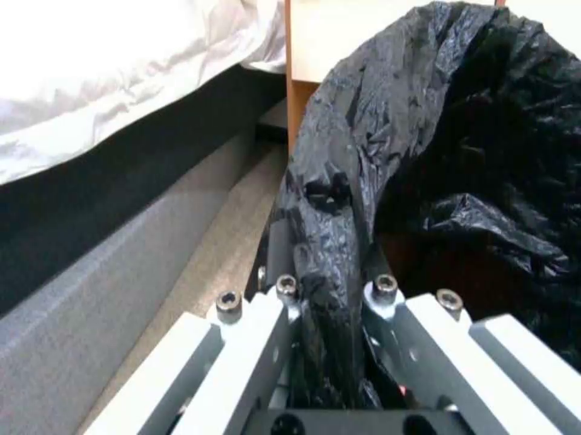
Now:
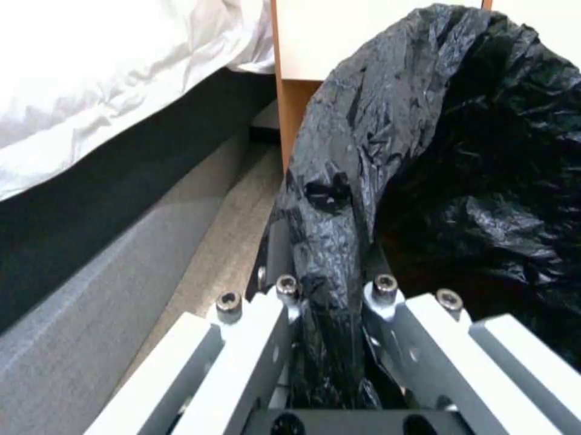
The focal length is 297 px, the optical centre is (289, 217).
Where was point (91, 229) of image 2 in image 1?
[105, 210]
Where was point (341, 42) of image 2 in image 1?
[352, 48]
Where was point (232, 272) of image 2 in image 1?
[235, 264]
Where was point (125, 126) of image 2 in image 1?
[142, 114]
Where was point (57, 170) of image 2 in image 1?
[79, 151]
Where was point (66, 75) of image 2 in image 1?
[92, 61]
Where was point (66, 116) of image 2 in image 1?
[90, 100]
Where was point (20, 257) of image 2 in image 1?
[40, 231]
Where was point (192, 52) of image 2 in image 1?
[208, 47]
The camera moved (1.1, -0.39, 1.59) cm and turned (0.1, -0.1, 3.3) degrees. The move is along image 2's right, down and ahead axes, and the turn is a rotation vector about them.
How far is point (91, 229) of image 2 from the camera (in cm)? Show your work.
Match in image 1: (105, 210)
Lens distortion: small
Without the rotation = (105, 210) rotated by (-0.1, 0.1, -3.3) degrees = (106, 221)
Disparity in x = 106 - 91 = 15 px
Pixels from centre = 106 - 289 = -183 px
Depth = (focal length * move right - pixels from centre * move ahead) / disparity = (297 * 1.1 - (-183) * 1.59) / 15 = (326.7 - (-290.97)) / 15 = 617.67 / 15 = 41.2 cm
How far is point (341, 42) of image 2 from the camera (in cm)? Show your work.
Match in image 1: (352, 48)
Lens distortion: small, but non-square pixels can throw off triangulation
Depth ≈ 57.6 cm
